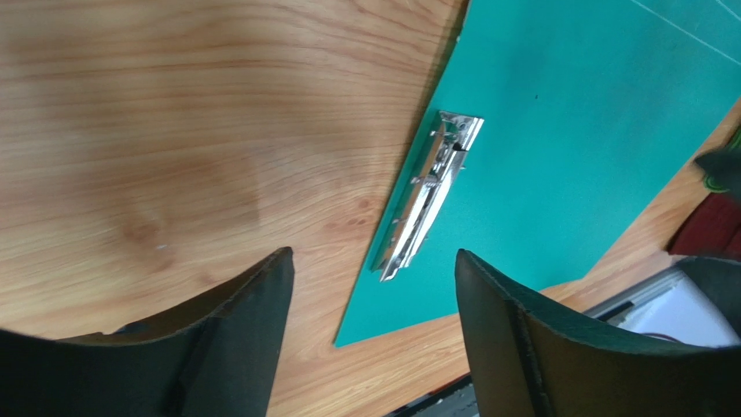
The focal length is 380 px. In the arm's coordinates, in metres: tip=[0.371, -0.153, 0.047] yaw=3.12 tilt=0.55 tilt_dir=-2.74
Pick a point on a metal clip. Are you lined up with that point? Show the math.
Metal clip: pixel (438, 165)
Going straight down, the gripper lands at: (336, 210)
Gap right in the picture ≈ 0.052 m
Gap up in the picture ≈ 0.013 m
Picture right, in the arm's axes = (cos(yaw), sin(yaw)) = (cos(3.12), sin(3.12)) = (-1.000, 0.022)
Picture up, in the arm's axes = (-sin(yaw), cos(yaw)) = (-0.022, -1.000)
Move = gap right * picture right + gap up * picture up = 0.052 * (-1.000, 0.022) + 0.013 * (-0.022, -1.000) = (-0.052, -0.012) m
New position = tip + move = (0.371, -0.153) + (-0.052, -0.012) = (0.319, -0.165) m
Distance to move = sqrt((-0.052)^2 + (-0.012)^2) = 0.053 m
Lined up (within 0.02 m)? 0.053 >= 0.02, so no
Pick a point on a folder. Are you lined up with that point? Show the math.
Folder: pixel (593, 84)
Going straight down, the gripper lands at: (336, 210)
Gap right in the picture ≈ 0.160 m
Gap up in the picture ≈ 0.034 m
Picture right, in the arm's axes = (cos(yaw), sin(yaw)) = (cos(3.12), sin(3.12)) = (-1.000, 0.022)
Picture up, in the arm's axes = (-sin(yaw), cos(yaw)) = (-0.022, -1.000)
Move = gap right * picture right + gap up * picture up = 0.160 * (-1.000, 0.022) + 0.034 * (-0.022, -1.000) = (-0.161, -0.030) m
New position = tip + move = (0.371, -0.153) + (-0.161, -0.030) = (0.210, -0.183) m
Distance to move = sqrt((-0.161)^2 + (-0.030)^2) = 0.164 m
Lined up (within 0.02 m)? 0.164 >= 0.02, so no
